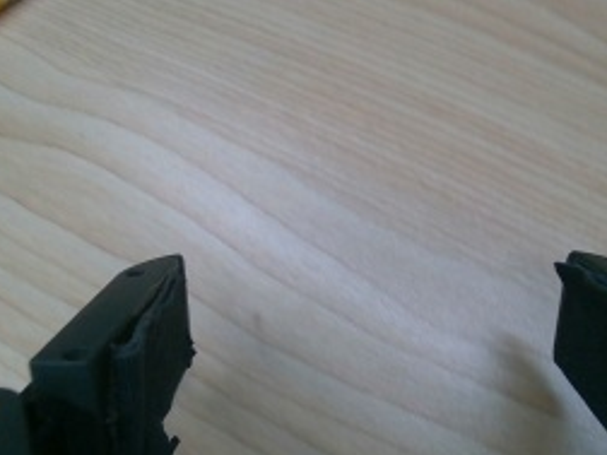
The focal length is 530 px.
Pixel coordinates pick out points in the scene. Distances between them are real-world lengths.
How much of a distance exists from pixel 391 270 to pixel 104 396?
2.93 inches

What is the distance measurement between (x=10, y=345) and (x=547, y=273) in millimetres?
124

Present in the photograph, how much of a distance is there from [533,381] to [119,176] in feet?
0.37

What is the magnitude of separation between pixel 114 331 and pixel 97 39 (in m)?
0.13

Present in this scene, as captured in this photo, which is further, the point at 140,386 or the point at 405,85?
the point at 405,85

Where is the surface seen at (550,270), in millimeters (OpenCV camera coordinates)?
(58, 10, 119)

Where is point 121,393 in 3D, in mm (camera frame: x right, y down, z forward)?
(-23, 21, 66)

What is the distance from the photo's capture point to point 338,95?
0.490ft

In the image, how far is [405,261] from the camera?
0.404ft

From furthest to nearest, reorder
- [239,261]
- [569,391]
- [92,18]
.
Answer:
[92,18] > [239,261] > [569,391]

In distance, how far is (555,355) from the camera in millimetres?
107

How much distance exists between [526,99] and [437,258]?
0.06 meters

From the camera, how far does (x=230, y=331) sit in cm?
11.8

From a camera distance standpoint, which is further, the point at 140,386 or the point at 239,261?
the point at 239,261

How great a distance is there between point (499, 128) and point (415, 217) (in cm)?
3.7

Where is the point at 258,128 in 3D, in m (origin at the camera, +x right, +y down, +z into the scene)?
(-0.012, -0.027, 0.145)

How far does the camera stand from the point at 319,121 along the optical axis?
14.5cm

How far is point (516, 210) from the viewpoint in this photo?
12.8 centimetres

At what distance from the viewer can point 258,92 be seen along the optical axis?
0.498ft

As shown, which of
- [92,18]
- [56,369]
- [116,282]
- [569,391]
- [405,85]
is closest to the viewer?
[56,369]

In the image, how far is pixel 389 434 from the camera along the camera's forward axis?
0.10 m

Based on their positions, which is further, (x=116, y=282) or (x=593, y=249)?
(x=593, y=249)

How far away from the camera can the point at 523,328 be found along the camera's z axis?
113 mm
